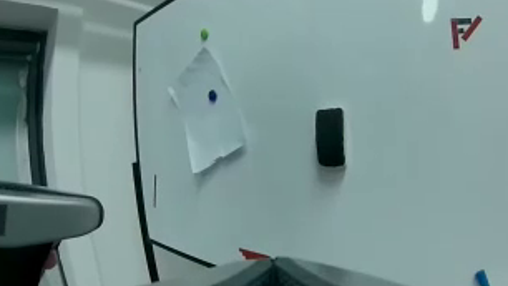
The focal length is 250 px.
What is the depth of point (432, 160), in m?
0.41
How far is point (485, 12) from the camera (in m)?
0.34
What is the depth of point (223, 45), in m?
0.66
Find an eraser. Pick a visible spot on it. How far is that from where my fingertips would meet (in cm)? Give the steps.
Where the fingertips would meet: pixel (257, 250), depth ≈ 10.7 cm
Eraser: pixel (331, 137), depth ≈ 47.4 cm
Forward = object depth - fingertip depth = 47.4 - 10.7 = 36.7 cm
Right of the fingertips ≈ 11.9 cm
Down from the fingertips ≈ -4.3 cm
Distance = √(forward² + right² + down²) = √(36.7² + 11.9² + (-4.3)²) = 38.8 cm
